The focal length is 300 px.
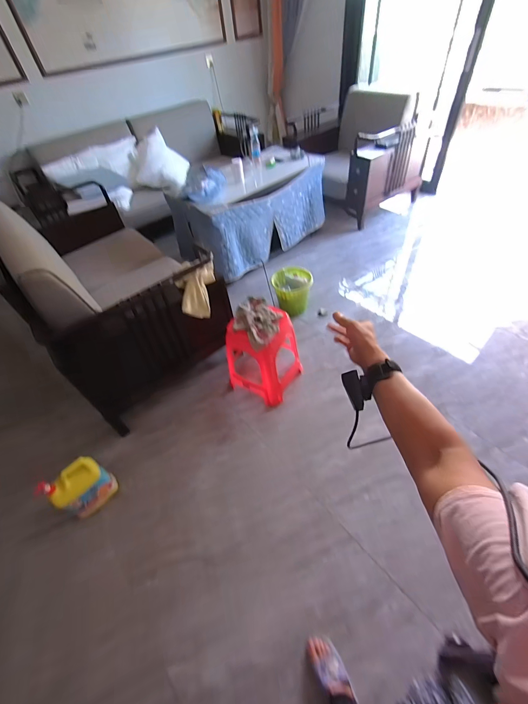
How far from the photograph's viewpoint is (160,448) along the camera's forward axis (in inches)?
66.41

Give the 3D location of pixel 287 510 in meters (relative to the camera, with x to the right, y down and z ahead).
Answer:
(0.108, 0.732, 1.391)

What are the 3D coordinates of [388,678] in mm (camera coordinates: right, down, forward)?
(426, 1118, 1032)

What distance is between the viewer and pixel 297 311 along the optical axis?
2.169 metres

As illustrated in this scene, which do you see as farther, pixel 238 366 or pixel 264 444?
pixel 238 366

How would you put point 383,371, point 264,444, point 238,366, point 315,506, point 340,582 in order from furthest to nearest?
point 238,366 > point 264,444 > point 315,506 > point 340,582 > point 383,371

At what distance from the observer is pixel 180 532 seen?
139.2 centimetres

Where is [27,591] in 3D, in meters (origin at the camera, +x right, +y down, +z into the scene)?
(-0.953, 0.966, 1.218)

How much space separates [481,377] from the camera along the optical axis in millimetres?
1756

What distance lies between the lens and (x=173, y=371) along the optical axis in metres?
1.694

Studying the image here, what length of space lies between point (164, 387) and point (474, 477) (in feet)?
5.243

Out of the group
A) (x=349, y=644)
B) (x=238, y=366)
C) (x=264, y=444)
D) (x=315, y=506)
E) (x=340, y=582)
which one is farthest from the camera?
(x=238, y=366)

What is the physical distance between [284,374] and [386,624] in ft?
3.813

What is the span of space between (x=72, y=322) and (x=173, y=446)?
32.34 inches

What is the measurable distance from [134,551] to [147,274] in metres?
1.615

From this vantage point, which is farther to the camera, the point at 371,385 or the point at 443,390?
the point at 443,390

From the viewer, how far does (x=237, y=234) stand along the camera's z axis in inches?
92.06

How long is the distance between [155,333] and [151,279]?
75.3cm

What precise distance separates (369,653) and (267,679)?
37.4cm

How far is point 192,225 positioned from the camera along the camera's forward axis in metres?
2.293

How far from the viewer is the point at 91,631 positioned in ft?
3.942

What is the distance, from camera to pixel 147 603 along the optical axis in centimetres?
125.1

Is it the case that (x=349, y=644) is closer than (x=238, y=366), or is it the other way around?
(x=349, y=644)
